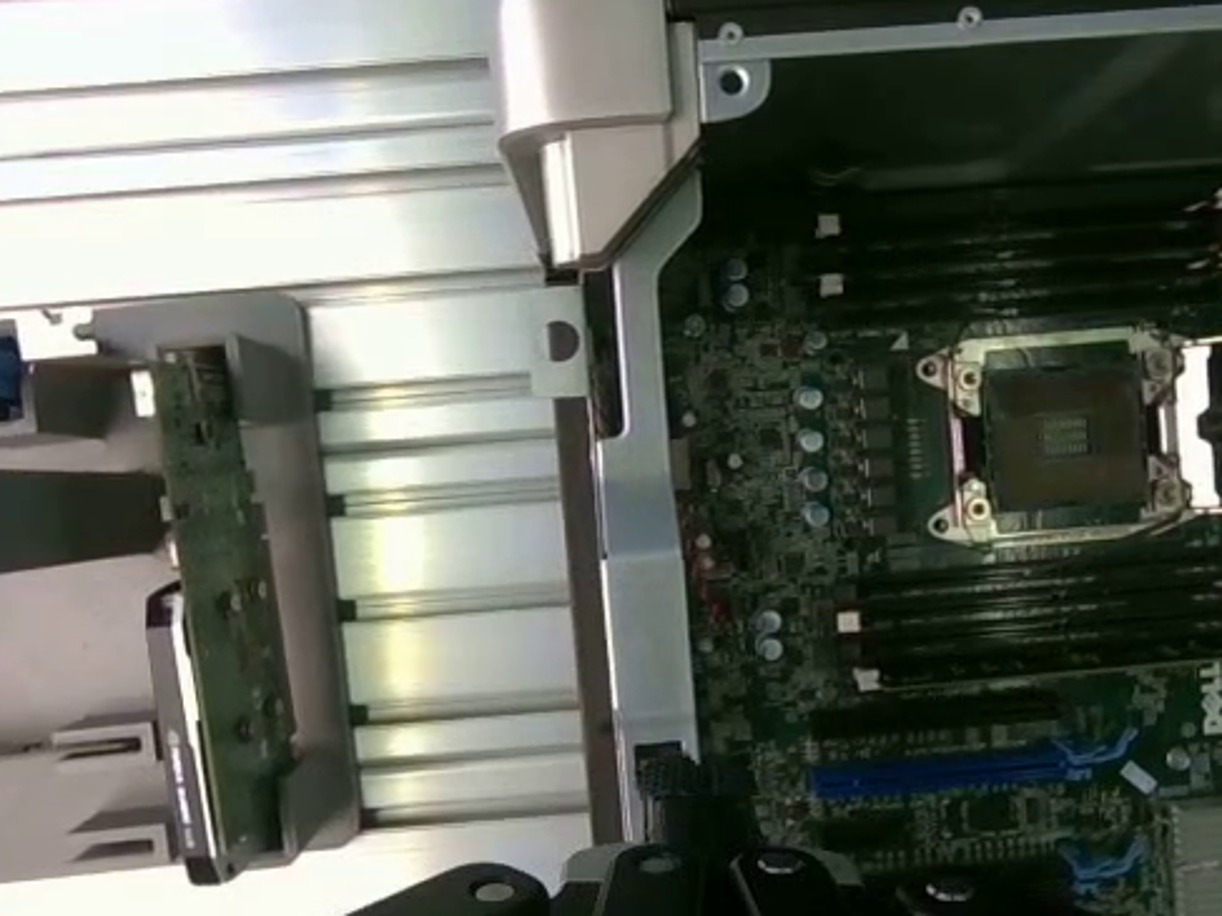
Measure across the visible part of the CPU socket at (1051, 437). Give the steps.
Physical size ≈ 7.9 cm
Opposite edges: (952, 444), (1172, 429)
Apparent size = √((1172 − 952)² + (444 − 429)²) = 221 px
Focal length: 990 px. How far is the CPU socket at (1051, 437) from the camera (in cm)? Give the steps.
Distance from the camera = focal length × physical size / apparent size = 990 × 7.9 / 221 = 35.4 cm
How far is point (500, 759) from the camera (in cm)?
37.3
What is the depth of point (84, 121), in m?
0.366
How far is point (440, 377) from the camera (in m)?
0.370
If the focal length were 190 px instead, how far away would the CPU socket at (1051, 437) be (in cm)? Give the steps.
Distance from the camera = focal length × physical size / apparent size = 190 × 7.9 / 221 = 6.8 cm
